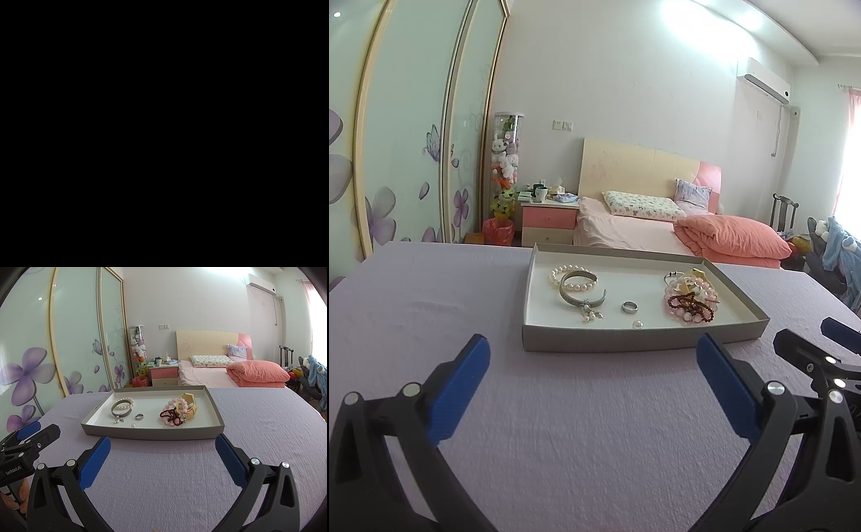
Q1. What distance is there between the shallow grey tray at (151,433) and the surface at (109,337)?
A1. 168.9 cm

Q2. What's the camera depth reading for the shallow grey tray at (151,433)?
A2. 24.0 cm

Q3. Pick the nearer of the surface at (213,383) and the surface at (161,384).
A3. The surface at (213,383)

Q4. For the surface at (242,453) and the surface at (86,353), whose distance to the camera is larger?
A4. The surface at (86,353)

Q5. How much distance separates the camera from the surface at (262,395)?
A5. 37.4 cm

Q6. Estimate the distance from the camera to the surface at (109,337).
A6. 147.4 cm

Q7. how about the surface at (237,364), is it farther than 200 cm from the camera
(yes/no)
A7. No

